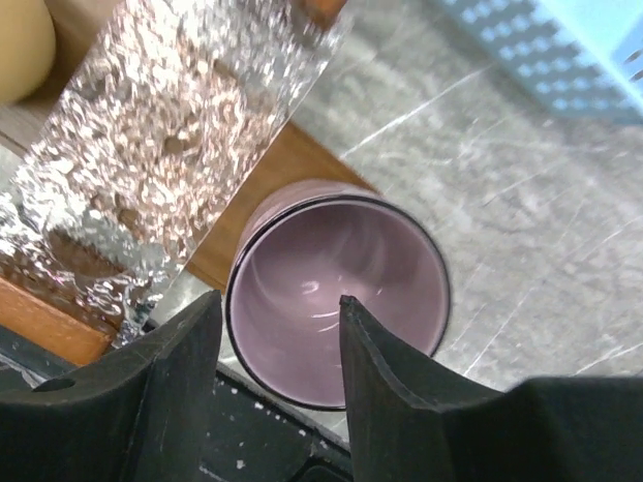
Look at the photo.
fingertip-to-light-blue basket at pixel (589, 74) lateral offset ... Right 5.5 inches
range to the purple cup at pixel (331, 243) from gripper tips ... 4.1 inches
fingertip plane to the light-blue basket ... 4.3 inches
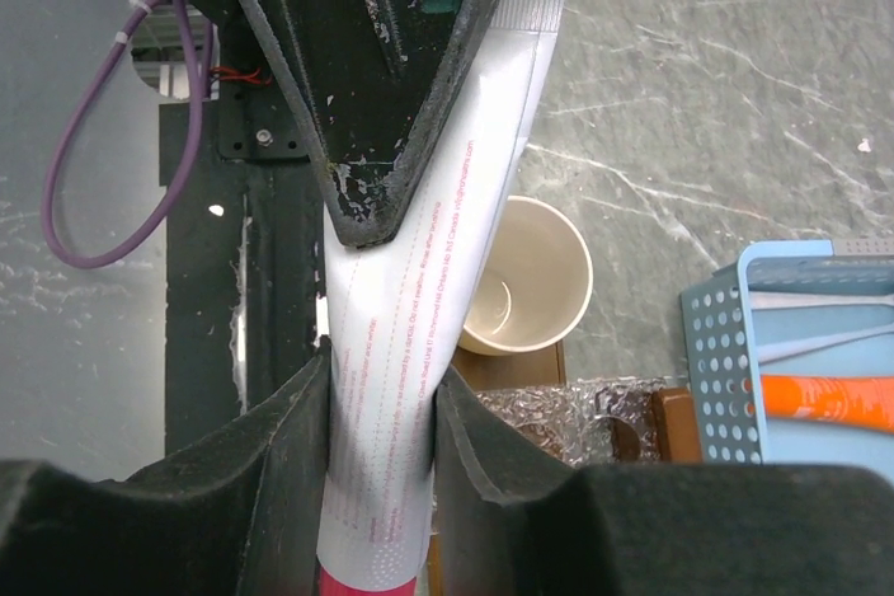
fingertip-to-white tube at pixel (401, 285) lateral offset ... Right 0.2 inches
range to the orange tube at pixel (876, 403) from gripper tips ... 16.8 inches
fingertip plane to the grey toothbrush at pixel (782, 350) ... 6.1 inches
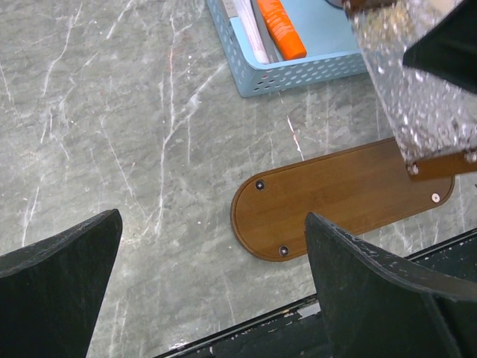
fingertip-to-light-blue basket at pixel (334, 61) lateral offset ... Right 5.1 inches
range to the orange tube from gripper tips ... 13.8 inches
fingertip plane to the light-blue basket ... 10.3 inches
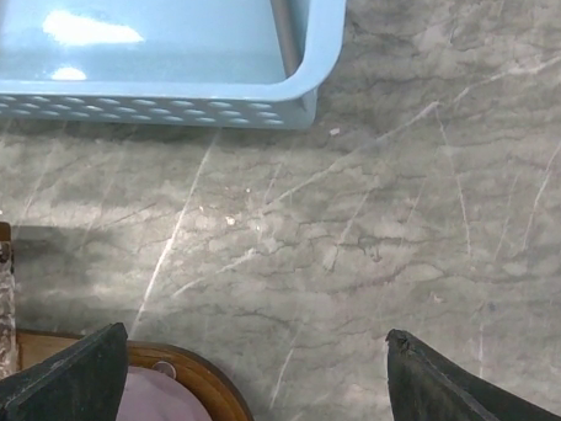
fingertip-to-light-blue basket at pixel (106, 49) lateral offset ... Left 3.0 inches
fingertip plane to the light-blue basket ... 6.5 inches
